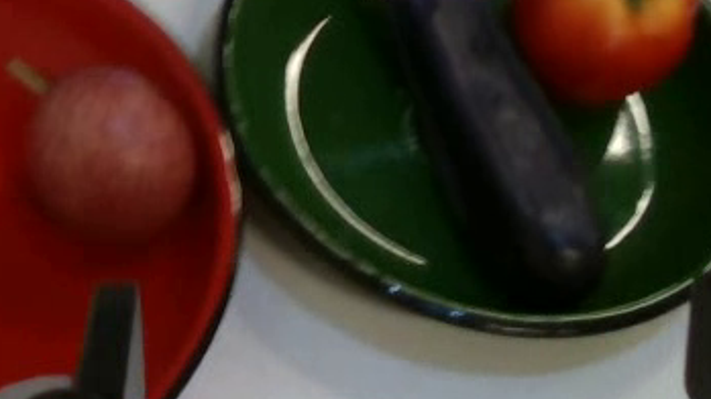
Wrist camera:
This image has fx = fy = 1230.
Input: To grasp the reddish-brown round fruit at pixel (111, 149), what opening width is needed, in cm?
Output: It's about 6.1 cm across.
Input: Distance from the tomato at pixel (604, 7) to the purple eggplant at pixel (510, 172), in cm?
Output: Just about 8.0 cm.
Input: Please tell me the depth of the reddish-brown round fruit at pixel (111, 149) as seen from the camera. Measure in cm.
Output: Somewhere near 43.8 cm.
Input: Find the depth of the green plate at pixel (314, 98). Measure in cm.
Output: That's 52.2 cm.
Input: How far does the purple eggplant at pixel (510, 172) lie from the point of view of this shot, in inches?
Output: Somewhere near 18.5 in.
